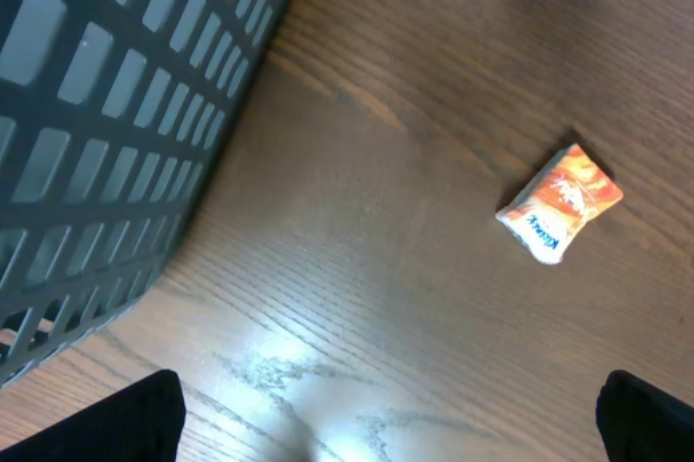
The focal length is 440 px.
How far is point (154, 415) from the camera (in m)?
0.085
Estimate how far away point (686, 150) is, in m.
0.331
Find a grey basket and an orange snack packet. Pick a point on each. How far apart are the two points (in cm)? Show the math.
Grey basket: at (106, 80), depth ≈ 15.1 cm
Orange snack packet: at (570, 192), depth ≈ 29.8 cm
Offset across the image ≈ 22.6 cm
Depth offset = 29.8 - 15.1 = 14.7 cm
Total distance = sqrt(offset across the image^2 + depth offset^2) = sqrt(22.6^2 + 14.7^2) = 27.0 cm
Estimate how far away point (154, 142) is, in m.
0.203
